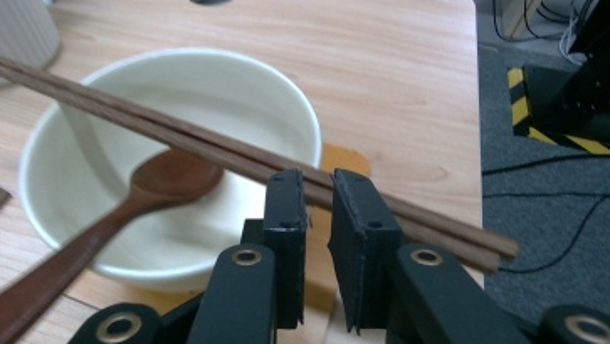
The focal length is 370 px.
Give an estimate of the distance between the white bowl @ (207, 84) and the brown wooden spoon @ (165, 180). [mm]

That's roughly 58 millimetres.

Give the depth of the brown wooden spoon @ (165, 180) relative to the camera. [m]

I'd estimate 0.169 metres.

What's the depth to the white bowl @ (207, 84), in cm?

Approximately 19.3 centimetres.

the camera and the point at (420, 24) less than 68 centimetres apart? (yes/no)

yes

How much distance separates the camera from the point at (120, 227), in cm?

12.7 centimetres.

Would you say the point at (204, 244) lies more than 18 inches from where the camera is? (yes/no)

no

